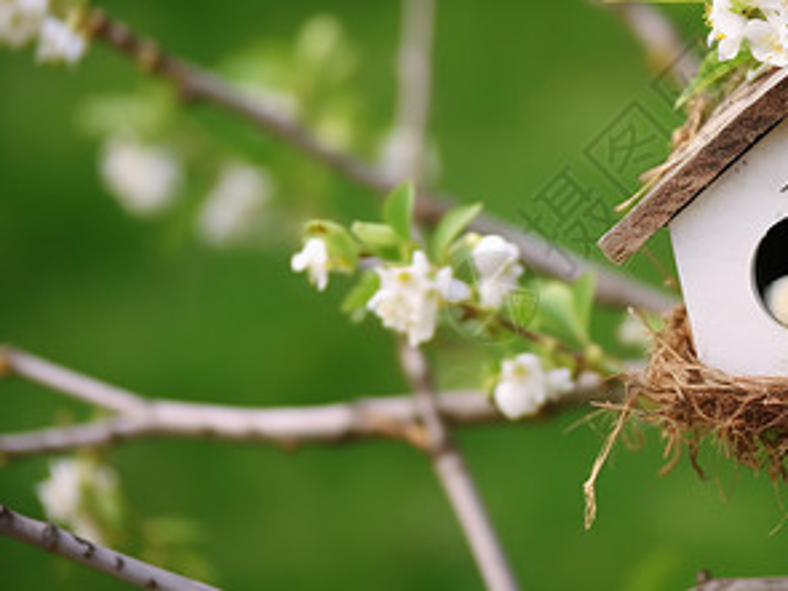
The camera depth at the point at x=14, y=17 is 45.0 in.
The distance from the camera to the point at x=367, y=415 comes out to 46.9 in.
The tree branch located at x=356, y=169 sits 51.1 in from the camera.
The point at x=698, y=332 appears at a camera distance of 36.4 in.
